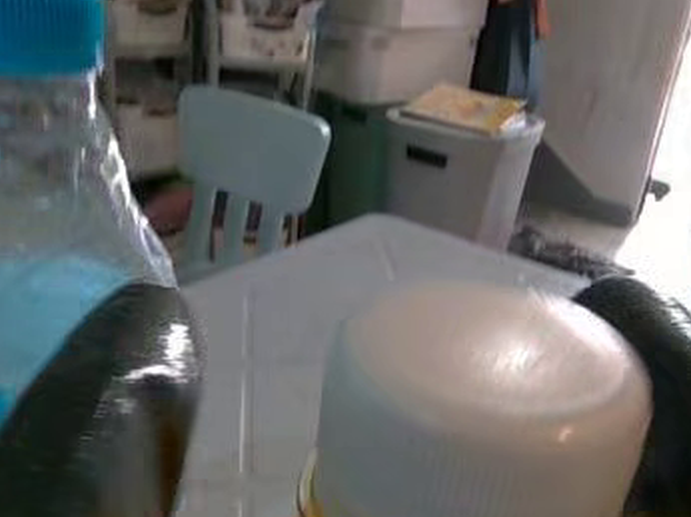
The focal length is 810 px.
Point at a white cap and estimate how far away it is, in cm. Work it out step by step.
Pixel: (484, 422)
Edges: (320, 424), (634, 469)
Apparent span = √((634 - 320)² + (469 - 424)²) = 317 px
Real span ≈ 2.8 cm
Distance from the camera = focal length · real span / apparent span = 810 · 2.8 / 317 = 7.2 cm
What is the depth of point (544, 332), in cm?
7.8
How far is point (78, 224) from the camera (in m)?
0.157
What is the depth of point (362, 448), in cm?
6.9
